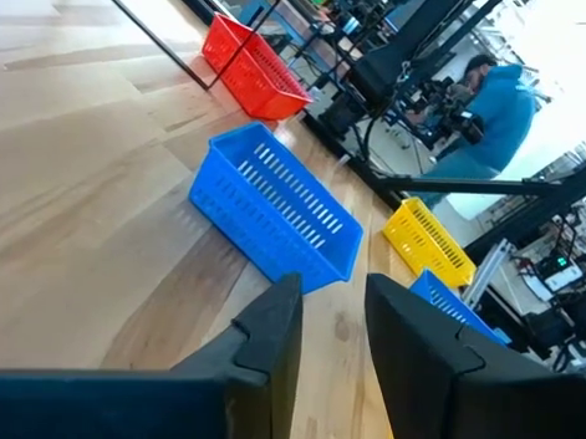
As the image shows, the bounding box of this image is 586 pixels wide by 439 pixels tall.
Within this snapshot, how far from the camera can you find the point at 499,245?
72.0 centimetres

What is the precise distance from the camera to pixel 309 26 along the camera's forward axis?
1.61 metres

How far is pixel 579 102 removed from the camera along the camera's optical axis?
352.4 centimetres

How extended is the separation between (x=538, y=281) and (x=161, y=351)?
4.62 metres

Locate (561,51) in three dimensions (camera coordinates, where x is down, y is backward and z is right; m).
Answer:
(-1.486, -3.476, 2.377)

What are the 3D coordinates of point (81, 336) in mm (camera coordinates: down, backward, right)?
(60, -208, -109)

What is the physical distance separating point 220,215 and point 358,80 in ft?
1.43

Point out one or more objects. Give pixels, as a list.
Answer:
- person (488, 101)

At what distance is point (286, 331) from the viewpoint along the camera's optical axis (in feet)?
0.23

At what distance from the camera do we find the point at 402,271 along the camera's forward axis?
59.8 centimetres

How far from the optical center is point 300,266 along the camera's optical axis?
0.33 metres

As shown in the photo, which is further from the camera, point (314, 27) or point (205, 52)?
point (314, 27)

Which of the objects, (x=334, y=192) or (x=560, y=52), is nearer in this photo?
(x=334, y=192)

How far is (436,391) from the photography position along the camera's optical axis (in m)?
0.06

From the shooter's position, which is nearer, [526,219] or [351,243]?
[351,243]

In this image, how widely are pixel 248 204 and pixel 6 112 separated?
0.565 feet

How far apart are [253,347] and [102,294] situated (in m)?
0.20

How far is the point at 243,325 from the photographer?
0.07 metres
